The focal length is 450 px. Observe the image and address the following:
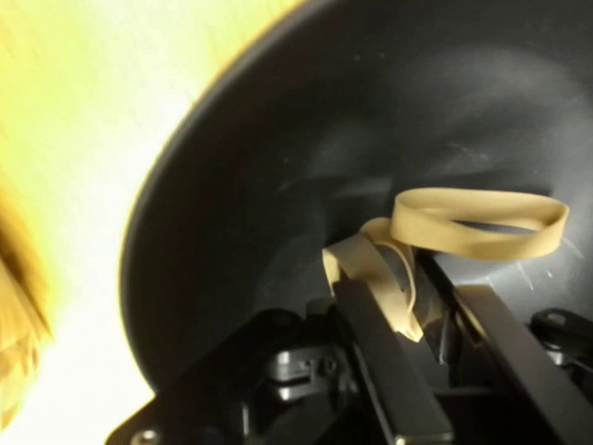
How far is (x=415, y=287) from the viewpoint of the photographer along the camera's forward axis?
6.45 inches

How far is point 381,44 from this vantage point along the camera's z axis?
0.399ft

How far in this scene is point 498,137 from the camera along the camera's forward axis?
14.3cm

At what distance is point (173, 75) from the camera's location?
0.132 meters

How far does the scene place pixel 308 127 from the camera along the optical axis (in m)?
0.135

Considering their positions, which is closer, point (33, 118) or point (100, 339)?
point (33, 118)

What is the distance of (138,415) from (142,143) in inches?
3.46

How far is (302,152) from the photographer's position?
140 millimetres

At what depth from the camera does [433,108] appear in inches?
5.31

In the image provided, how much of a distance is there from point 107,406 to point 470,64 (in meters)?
0.223

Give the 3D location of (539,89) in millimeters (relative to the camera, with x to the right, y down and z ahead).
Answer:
(72, -39, 133)

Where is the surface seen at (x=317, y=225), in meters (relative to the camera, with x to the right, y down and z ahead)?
(0.007, 0.001, 0.157)

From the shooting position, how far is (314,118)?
5.24 inches

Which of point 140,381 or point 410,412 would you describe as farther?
point 140,381

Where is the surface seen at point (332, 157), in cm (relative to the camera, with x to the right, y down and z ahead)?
(1.1, -2.0, 14.2)

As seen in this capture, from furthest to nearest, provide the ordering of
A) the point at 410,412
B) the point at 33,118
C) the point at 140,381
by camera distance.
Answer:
the point at 140,381 → the point at 33,118 → the point at 410,412

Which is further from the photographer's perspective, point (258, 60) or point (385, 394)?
point (258, 60)

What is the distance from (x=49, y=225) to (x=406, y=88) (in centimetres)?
13.0

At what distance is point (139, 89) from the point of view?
13.4 cm

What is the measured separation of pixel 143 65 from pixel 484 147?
0.351ft

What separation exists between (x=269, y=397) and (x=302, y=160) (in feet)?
0.229

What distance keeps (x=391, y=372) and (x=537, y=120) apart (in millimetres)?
97

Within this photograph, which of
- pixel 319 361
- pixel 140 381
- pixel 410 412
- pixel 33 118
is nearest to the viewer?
pixel 410 412
